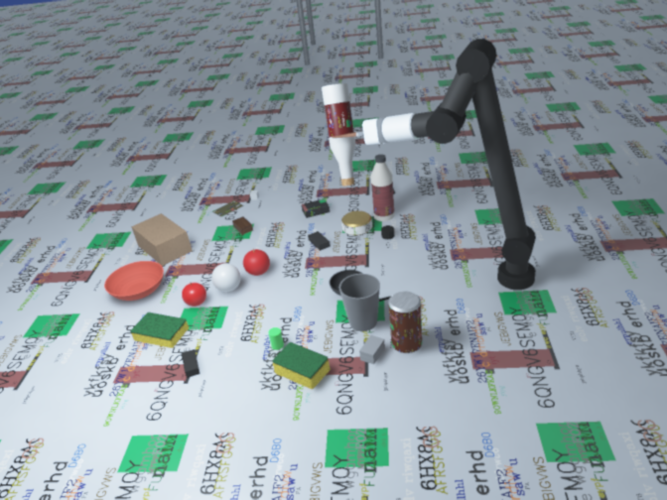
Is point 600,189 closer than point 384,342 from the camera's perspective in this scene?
No

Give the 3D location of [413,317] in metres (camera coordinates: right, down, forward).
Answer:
(0.161, 0.137, 1.177)

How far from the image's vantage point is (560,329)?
1.24m

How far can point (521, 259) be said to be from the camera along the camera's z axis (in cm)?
131.7

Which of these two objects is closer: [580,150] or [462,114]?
[462,114]

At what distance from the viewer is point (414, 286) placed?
1.42 m

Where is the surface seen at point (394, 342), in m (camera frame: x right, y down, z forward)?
(0.129, 0.196, 1.230)

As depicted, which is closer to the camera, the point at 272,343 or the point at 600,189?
the point at 272,343

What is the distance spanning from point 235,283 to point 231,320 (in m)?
0.11

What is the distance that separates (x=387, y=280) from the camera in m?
1.45

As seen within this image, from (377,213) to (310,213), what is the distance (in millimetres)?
205

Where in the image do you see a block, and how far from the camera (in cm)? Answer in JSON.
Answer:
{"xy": [319, 240], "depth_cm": 159.8}

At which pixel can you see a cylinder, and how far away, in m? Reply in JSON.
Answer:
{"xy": [276, 338], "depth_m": 1.267}

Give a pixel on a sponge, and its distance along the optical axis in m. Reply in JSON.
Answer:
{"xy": [301, 365], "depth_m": 1.185}

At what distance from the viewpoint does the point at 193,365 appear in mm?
1248

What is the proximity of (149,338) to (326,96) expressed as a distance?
683 millimetres

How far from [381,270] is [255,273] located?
1.056 feet

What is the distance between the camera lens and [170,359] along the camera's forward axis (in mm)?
1298

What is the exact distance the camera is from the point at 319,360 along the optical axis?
1.19 m

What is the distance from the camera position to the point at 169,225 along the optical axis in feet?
5.43

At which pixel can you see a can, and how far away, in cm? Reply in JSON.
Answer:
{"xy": [405, 321], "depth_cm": 117.9}
